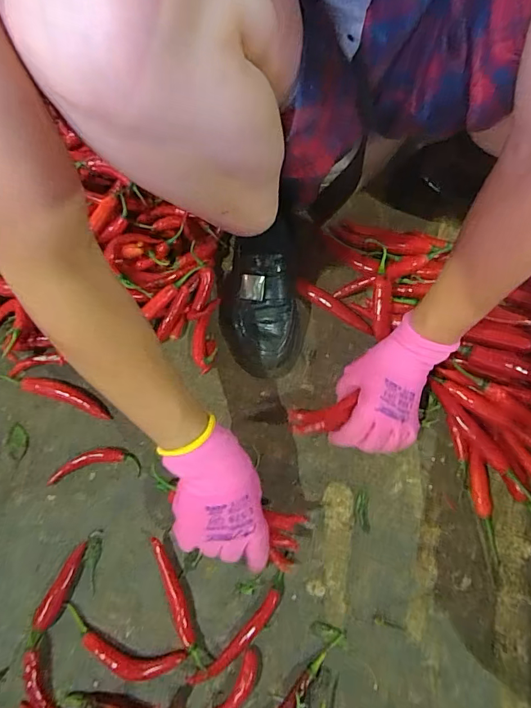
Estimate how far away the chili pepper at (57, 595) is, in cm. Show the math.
Opposite edges: (87, 545), (27, 645)
Actual size ≈ 12.8 cm
Size in the image = √((87 - 27)² + (645 - 545)²) = 117 px
Focal length ≈ 440 px
Depth = focal length · actual size / size in the image = 440 · 12.8 / 117 = 48.1 cm
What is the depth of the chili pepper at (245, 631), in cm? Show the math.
Opposite edges: (282, 579), (190, 684)
Actual size ≈ 14.6 cm
Size in the image = √((282 - 190)² + (684 - 579)²) = 140 px
Depth = focal length · actual size / size in the image = 440 · 14.6 / 140 = 45.9 cm
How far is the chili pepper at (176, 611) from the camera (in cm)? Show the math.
Opposite edges: (160, 540), (194, 663)
Actual size ≈ 13.6 cm
Size in the image = √((194 - 160)² + (663 - 540)²) = 128 px
Depth = focal length · actual size / size in the image = 440 · 13.6 / 128 = 46.8 cm
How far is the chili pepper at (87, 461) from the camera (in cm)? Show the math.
Opposite edges: (50, 477), (140, 463)
Actual size ≈ 10.9 cm
Size in the image = √((140 - 50)² + (477 - 463)²) = 91 px
Depth = focal length · actual size / size in the image = 440 · 10.9 / 91 = 52.7 cm
